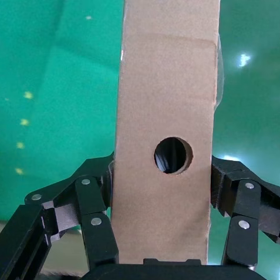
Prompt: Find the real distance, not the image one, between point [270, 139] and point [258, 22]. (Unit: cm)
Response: 34.8 cm

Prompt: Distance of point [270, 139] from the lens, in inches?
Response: 29.3 in

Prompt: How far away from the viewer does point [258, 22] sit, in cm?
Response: 75.2 cm

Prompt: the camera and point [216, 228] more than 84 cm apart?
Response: no

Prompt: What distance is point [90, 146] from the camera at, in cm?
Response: 56.2 cm

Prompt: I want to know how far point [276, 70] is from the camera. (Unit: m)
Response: 0.767 m

